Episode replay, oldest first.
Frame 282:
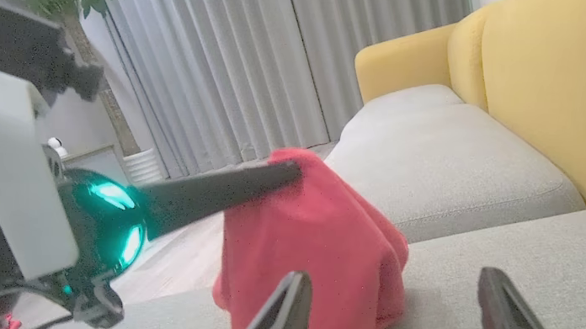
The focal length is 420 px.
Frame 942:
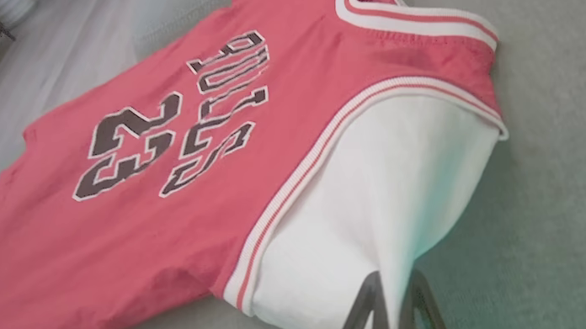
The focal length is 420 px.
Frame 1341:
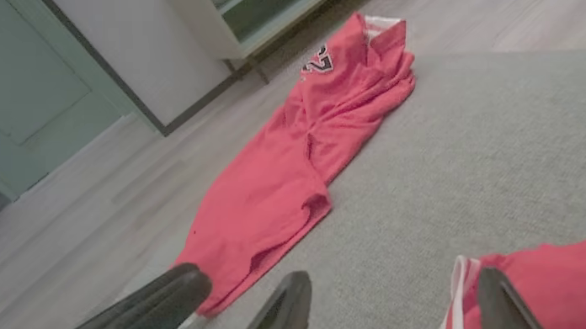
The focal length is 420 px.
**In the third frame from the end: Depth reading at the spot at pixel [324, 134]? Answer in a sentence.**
It's 398cm away.

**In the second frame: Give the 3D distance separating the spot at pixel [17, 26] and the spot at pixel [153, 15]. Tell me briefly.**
Straight line: 303cm.

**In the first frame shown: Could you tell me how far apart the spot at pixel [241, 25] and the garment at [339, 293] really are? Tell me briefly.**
Close to 386cm.

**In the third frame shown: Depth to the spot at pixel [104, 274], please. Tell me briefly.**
Around 152cm.

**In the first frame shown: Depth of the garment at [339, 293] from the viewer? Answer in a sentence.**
The garment at [339, 293] sits about 23cm away.

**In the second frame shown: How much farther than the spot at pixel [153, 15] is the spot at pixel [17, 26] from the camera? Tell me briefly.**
About 254cm further away.

